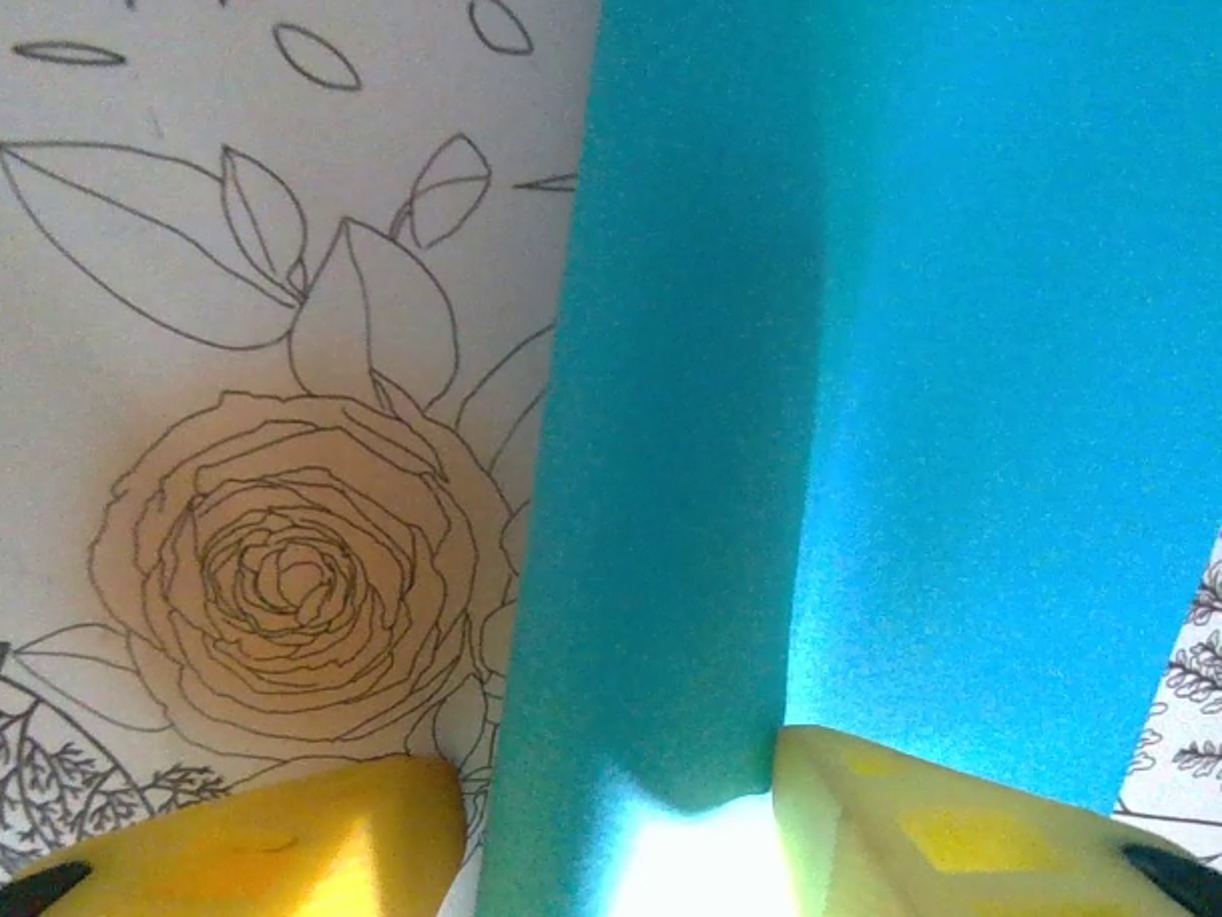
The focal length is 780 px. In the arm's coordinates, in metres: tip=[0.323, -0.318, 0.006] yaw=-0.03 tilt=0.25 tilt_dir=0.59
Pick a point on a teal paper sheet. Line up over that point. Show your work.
Teal paper sheet: at (922, 229)
Where the gripper would land: (601, 768)
Error right in the picture ≈ 0.032 m
Error up in the picture ≈ 0.061 m
Picture right, in the arm's axes = (cos(yaw), sin(yaw)) = (cos(-0.03), sin(-0.03)) = (1.000, -0.030)
Picture up, in the arm's axes = (-sin(yaw), cos(yaw)) = (0.030, 1.000)
Move = error right * picture right + error up * picture up = 0.032 * (1.000, -0.030) + 0.061 * (0.030, 1.000) = (0.034, 0.060) m
New position = tip + move = (0.323, -0.318) + (0.034, 0.060) = (0.357, -0.258) m
Length of the move = sqrt(0.034^2 + 0.060^2) = 0.069 m
Already lined up (within 0.02 m)? 0.069 >= 0.02, so no
